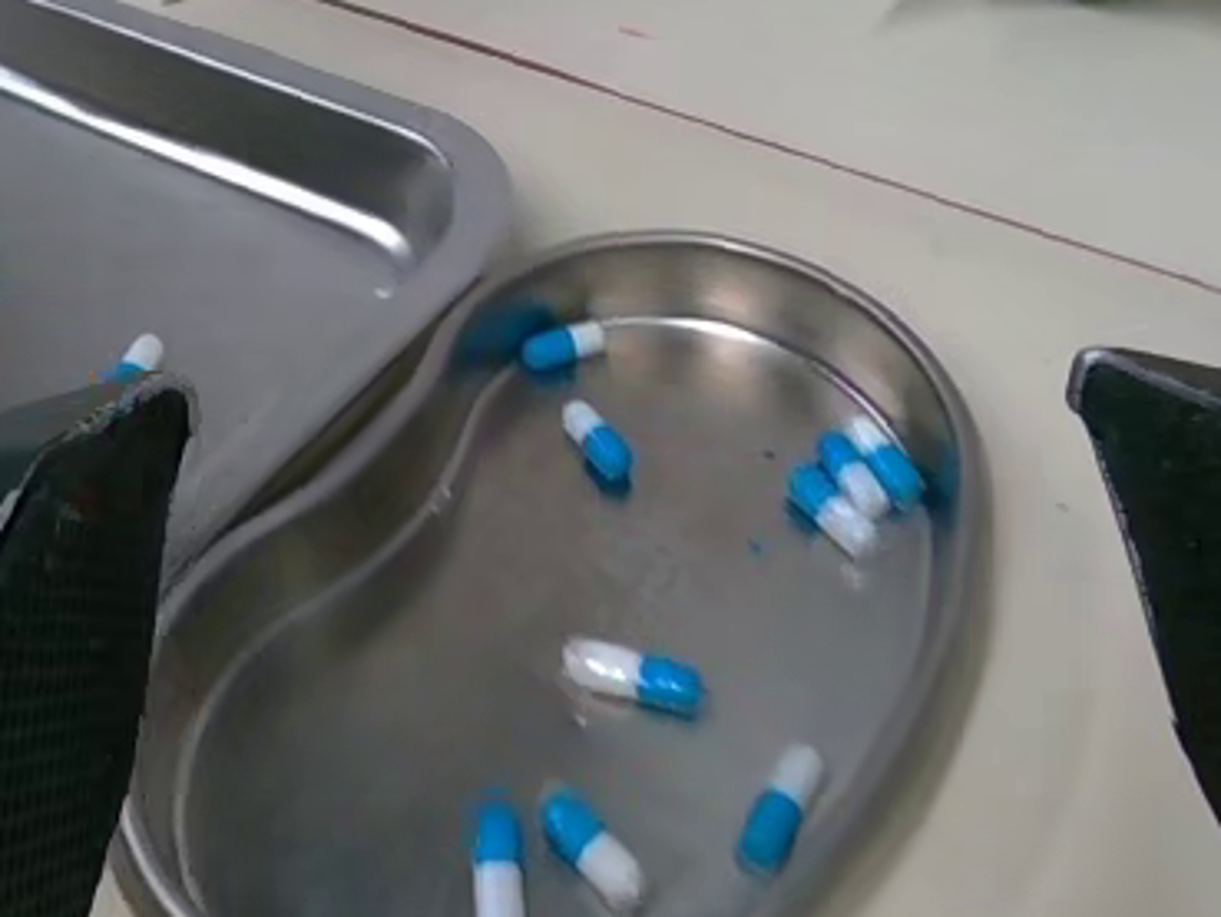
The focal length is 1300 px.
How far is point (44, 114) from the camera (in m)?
0.375
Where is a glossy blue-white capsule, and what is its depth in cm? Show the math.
Pixel: (597, 441)
Opposite edges: (570, 402), (625, 484)
Span in pixels = √((625 − 570)² + (484 − 402)²) = 99 px
True span ≈ 2.1 cm
Depth = focal length × true span / span in pixels = 1300 × 2.1 / 99 = 27.6 cm
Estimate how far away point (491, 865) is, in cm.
19.6
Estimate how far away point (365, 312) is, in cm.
30.2
